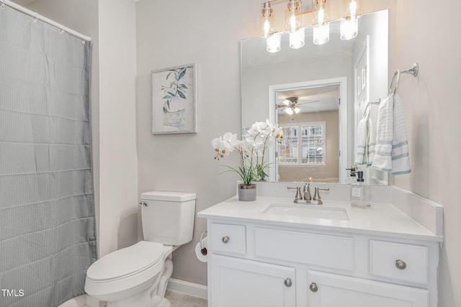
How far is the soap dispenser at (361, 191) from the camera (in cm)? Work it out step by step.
Opposite edges: (360, 170), (360, 207)
True size ≈ 21.2 cm
Size in pixels = 207 - 170 = 37 px
Focal length ≈ 240 px
Depth = focal length * true size / size in pixels = 240 * 21.2 / 37 = 137.5 cm
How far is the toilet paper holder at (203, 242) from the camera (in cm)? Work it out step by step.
Opposite edges: (204, 231), (204, 255)
True size ≈ 15.0 cm
Size in pixels = 255 - 231 = 24 px
Depth = focal length * true size / size in pixels = 240 * 15.0 / 24 = 150.0 cm
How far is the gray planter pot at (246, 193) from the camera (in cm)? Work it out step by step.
Opposite edges: (238, 192), (256, 192)
True size ≈ 12.1 cm
Size in pixels = 256 - 238 = 18 px
Depth = focal length * true size / size in pixels = 240 * 12.1 / 18 = 161.3 cm
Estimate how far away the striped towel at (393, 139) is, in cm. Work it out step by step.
Opposite edges: (391, 94), (391, 173)
True size ≈ 37.0 cm
Size in pixels = 173 - 94 = 79 px
Depth = focal length * true size / size in pixels = 240 * 37.0 / 79 = 112.4 cm
